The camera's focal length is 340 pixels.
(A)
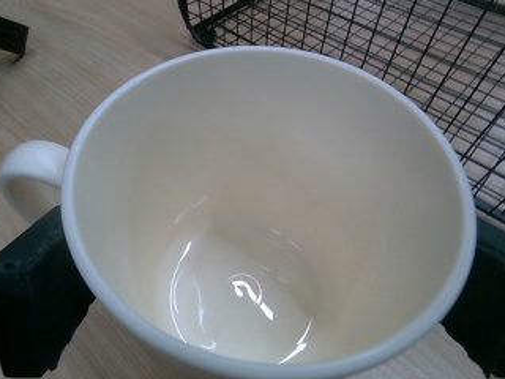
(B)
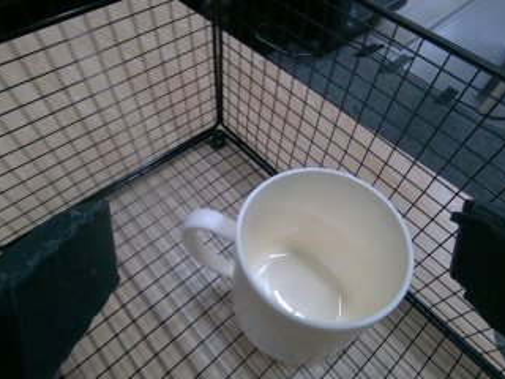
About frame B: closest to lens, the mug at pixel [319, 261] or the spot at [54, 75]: the mug at pixel [319, 261]
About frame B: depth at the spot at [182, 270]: 9.6 inches
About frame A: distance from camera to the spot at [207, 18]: 11.3 inches
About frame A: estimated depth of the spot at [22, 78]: 9.9 inches
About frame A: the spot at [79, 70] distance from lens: 10.1 inches
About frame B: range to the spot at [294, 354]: 6.7 inches
